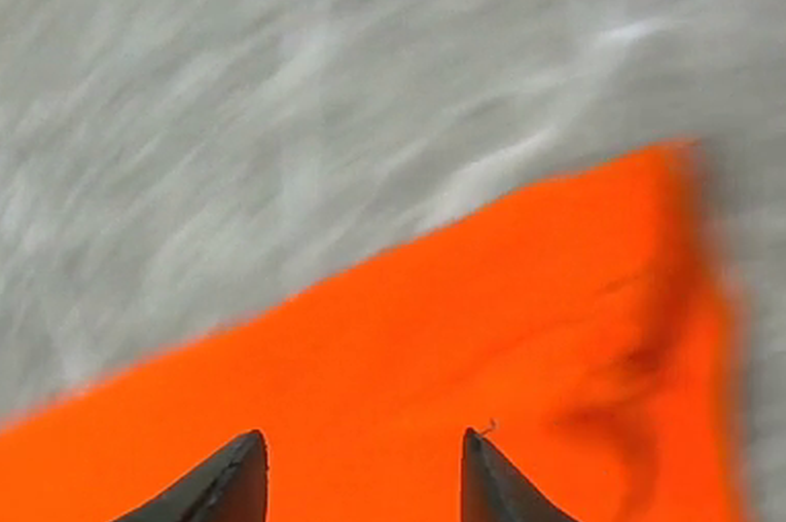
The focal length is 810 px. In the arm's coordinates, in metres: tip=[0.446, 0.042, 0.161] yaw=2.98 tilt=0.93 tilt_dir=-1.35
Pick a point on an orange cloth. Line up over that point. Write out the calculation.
Orange cloth: pixel (562, 323)
Where the gripper would land: (562, 396)
Error right in the picture ≈ 0.001 m
Error up in the picture ≈ 0.024 m
Picture right, in the arm's axes = (cos(yaw), sin(yaw)) = (cos(2.98), sin(2.98)) = (-0.987, 0.161)
Picture up, in the arm's axes = (-sin(yaw), cos(yaw)) = (-0.161, -0.987)
Move = error right × picture right + error up × picture up = 0.001 × (-0.987, 0.161) + 0.024 × (-0.161, -0.987) = (-0.005, -0.024) m
New position = tip + move = (0.446, 0.042) + (-0.005, -0.024) = (0.441, 0.018) m
Length of the move = √((-0.005)² + (-0.024)²) = 0.025 m
Already lined up (within 0.02 m)? 0.025 ≥ 0.02, so no
